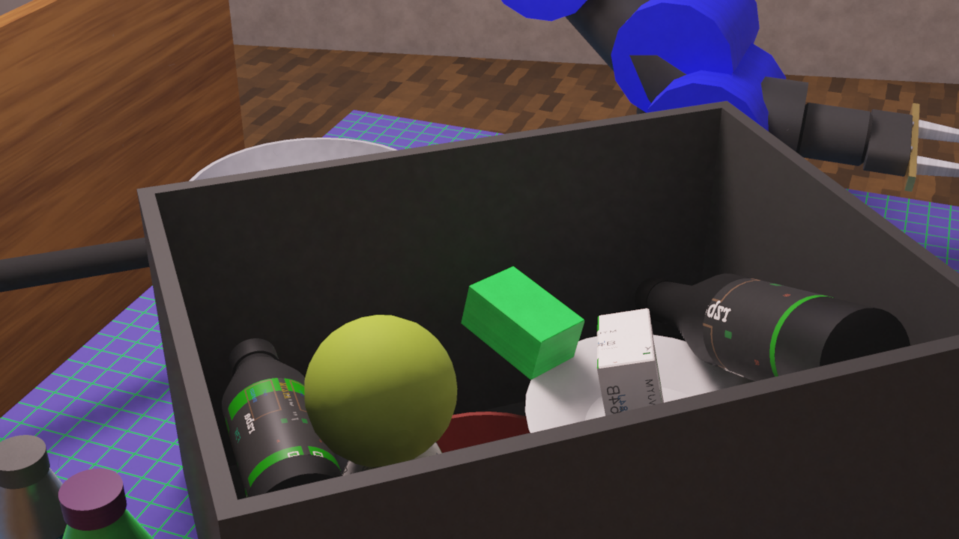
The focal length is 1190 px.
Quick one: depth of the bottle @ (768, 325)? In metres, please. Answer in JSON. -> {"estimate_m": 0.671}
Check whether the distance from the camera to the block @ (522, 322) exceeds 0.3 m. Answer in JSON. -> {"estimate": true}
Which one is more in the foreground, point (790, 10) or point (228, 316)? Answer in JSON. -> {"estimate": "point (228, 316)"}
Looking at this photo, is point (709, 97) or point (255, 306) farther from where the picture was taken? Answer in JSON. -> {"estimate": "point (709, 97)"}
